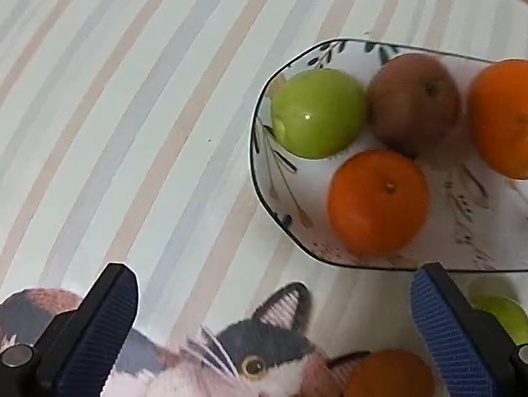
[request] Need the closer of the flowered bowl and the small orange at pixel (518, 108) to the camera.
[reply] It's the small orange.
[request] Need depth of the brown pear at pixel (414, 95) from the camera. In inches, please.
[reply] That's 9.5 inches.
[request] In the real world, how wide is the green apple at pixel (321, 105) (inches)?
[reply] About 2.3 inches, judging by the image.
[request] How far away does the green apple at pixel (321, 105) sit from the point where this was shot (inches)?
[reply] 9.7 inches, roughly.
